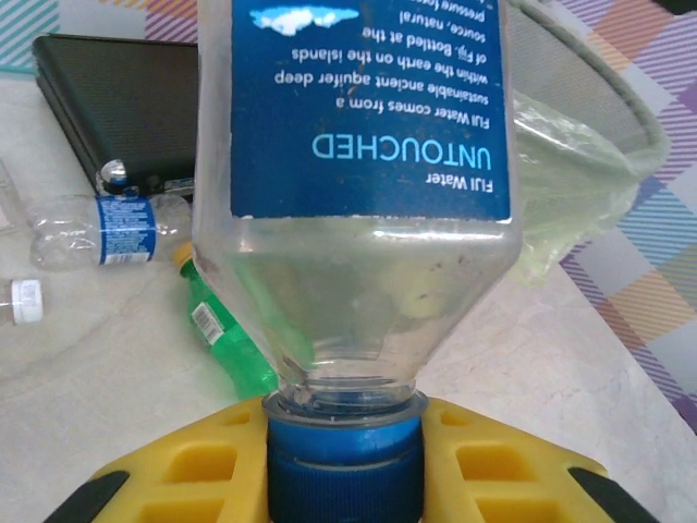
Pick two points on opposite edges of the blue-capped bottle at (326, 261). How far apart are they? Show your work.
True size ≈ 4.8 cm
Edge pixels: (197, 261), (513, 261)
Apparent size = 513 - 197 = 316 px
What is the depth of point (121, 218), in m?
0.34
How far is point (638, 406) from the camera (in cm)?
55.4
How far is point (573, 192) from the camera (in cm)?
22.0
